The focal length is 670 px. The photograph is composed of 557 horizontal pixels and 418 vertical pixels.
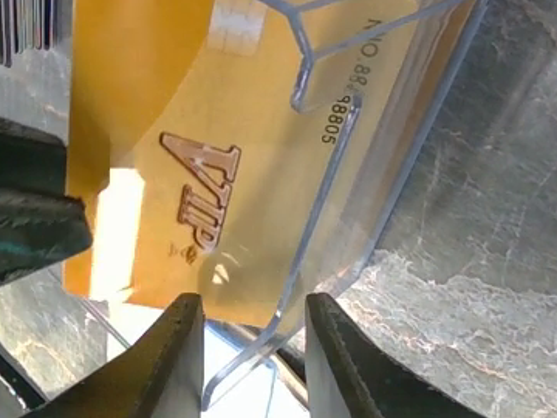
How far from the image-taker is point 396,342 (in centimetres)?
18.6

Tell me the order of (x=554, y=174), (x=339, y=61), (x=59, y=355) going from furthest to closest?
(x=59, y=355), (x=554, y=174), (x=339, y=61)

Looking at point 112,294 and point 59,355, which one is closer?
point 112,294

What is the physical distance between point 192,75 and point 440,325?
0.097m

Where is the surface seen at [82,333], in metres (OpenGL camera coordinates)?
(-0.095, -0.060, -0.319)

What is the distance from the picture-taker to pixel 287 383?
8.58 inches

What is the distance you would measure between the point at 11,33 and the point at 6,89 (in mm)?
61

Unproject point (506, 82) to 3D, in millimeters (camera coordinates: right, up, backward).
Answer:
(46, 26, -138)

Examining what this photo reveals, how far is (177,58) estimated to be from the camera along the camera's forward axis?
11.3cm

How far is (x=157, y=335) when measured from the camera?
113 millimetres

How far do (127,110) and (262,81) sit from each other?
25 millimetres

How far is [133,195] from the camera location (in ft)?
0.425

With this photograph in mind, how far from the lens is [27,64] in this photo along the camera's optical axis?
0.254 m

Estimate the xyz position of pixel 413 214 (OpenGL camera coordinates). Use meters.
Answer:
(0.033, -0.001, -0.165)

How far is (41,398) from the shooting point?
39.7 cm

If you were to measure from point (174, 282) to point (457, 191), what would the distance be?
6.8cm

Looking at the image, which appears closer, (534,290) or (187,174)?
(187,174)

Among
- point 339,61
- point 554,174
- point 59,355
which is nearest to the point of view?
point 339,61

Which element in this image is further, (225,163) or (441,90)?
(441,90)

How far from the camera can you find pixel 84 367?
0.333m

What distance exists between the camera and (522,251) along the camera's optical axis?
0.492ft

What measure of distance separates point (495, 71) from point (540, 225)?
34 millimetres

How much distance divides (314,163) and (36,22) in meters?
0.137
